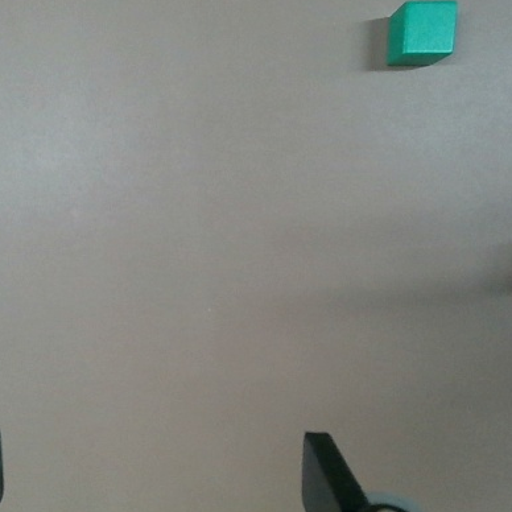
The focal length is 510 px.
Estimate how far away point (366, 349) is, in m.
0.598
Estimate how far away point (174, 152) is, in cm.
57.4
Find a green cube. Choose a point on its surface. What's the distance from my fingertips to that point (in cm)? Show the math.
Where the fingertips would meet: at (152, 464), depth ≈ 16.4 cm
Green cube: at (421, 31), depth ≈ 49.5 cm
Ahead = object depth - fingertip depth = 49.5 - 16.4 = 33.1 cm
Right of the fingertips ≈ 24.2 cm
Down from the fingertips ≈ -29.6 cm
Distance = sqrt(ahead^2 + right^2 + down^2) = sqrt(33.1^2 + 24.2^2 + (-29.6)^2) = 50.6 cm
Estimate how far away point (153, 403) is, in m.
0.625
